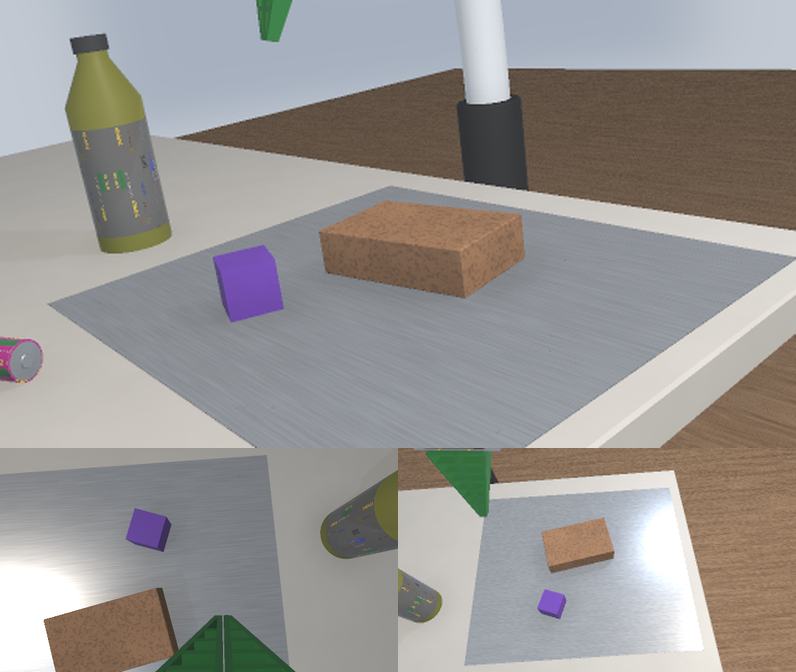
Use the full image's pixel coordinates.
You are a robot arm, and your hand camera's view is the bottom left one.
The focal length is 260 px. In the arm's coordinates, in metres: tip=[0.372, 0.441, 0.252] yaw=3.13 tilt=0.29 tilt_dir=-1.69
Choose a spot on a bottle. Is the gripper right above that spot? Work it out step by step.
Bottle: at (390, 513)
Spot straight below the gripper: (218, 604)
Error right in the picture ≈ 0.132 m
Error up in the picture ≈ 0.075 m
Picture right, in the arm's axes = (cos(yaw), sin(yaw)) = (cos(3.13), sin(3.13)) = (-1.000, 0.012)
Picture up, in the arm's axes = (-sin(yaw), cos(yaw)) = (-0.012, -1.000)
Move = error right * picture right + error up * picture up = 0.132 * (-1.000, 0.012) + 0.075 * (-0.012, -1.000) = (-0.133, -0.073) m
New position = tip + move = (0.372, 0.441) + (-0.133, -0.073) = (0.239, 0.368) m
Length of the move = sqrt((-0.133)^2 + (-0.073)^2) = 0.152 m
Lined up (within 0.02 m)? 0.152 >= 0.02, so no
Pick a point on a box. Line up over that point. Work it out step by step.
Box: at (110, 637)
Spot straight below the gripper: (218, 604)
Error right in the picture ≈ -0.117 m
Error up in the picture ≈ -0.030 m
Picture right, in the arm's axes = (cos(yaw), sin(yaw)) = (cos(3.13), sin(3.13)) = (-1.000, 0.012)
Picture up, in the arm's axes = (-sin(yaw), cos(yaw)) = (-0.012, -1.000)
Move = error right * picture right + error up * picture up = -0.117 * (-1.000, 0.012) + (-0.030) * (-0.012, -1.000) = (0.117, 0.029) m
New position = tip + move = (0.372, 0.441) + (0.117, 0.029) = (0.489, 0.470) m
Length of the move = sqrt(0.117^2 + 0.029^2) = 0.121 m
Lined up before moving (within 0.02 m)? 0.121 >= 0.02, so no
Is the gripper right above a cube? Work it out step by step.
Cube: at (148, 530)
Spot straight below the gripper: (218, 604)
Error right in the picture ≈ -0.076 m
Error up in the picture ≈ 0.084 m
Picture right, in the arm's axes = (cos(yaw), sin(yaw)) = (cos(3.13), sin(3.13)) = (-1.000, 0.012)
Picture up, in the arm's axes = (-sin(yaw), cos(yaw)) = (-0.012, -1.000)
Move = error right * picture right + error up * picture up = -0.076 * (-1.000, 0.012) + 0.084 * (-0.012, -1.000) = (0.075, -0.085) m
New position = tip + move = (0.372, 0.441) + (0.075, -0.085) = (0.447, 0.356) m
Length of the move = sqrt(0.075^2 + (-0.085)^2) = 0.113 m
Lined up (within 0.02 m)? 0.113 >= 0.02, so no
